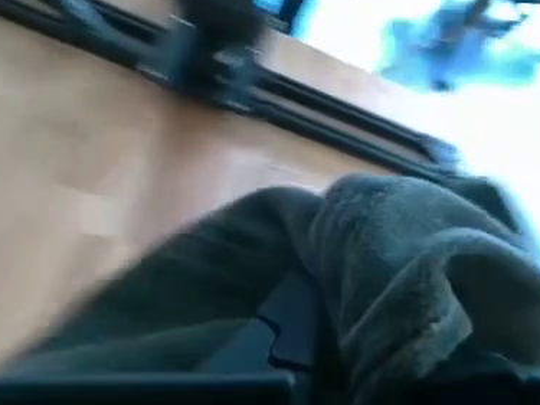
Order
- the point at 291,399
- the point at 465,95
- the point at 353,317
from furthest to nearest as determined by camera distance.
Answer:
the point at 465,95, the point at 353,317, the point at 291,399

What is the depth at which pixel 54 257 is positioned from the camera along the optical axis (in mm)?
428

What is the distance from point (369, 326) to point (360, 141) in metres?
0.587

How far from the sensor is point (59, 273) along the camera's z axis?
423 millimetres

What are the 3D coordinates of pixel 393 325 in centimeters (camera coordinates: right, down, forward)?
(1.9, 1.9, 7.1)

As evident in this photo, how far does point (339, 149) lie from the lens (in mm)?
630

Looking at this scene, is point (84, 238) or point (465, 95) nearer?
point (84, 238)

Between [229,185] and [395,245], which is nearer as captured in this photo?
[395,245]

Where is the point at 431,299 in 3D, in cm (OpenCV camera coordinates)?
(2.5, 1.5, 7.2)

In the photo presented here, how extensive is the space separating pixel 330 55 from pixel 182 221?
0.382 meters

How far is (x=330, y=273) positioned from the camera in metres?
0.092

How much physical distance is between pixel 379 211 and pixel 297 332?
3.6 cm

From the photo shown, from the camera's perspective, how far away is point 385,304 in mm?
77

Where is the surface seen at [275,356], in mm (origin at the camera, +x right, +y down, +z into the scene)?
(1, 20, 62)

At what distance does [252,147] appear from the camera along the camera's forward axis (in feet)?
1.897

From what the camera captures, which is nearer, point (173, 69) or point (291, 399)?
point (291, 399)

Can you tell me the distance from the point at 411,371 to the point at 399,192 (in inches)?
1.80

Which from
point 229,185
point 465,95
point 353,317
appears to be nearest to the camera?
point 353,317

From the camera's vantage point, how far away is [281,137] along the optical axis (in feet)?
1.980

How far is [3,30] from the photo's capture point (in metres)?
0.536

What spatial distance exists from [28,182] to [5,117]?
0.273 feet

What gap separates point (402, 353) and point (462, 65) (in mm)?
2911

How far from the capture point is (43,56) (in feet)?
1.774
